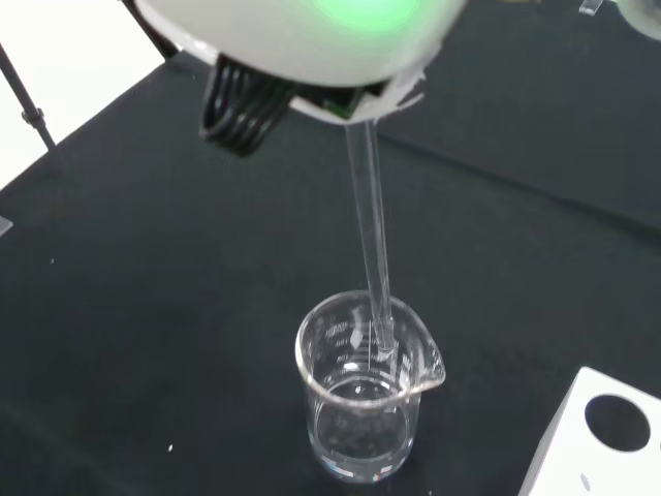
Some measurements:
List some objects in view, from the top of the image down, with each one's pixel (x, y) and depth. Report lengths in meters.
1. black tripod: [32, 115], 1.172 m
2. glass beaker: [363, 400], 0.390 m
3. white rack with holes: [603, 438], 0.300 m

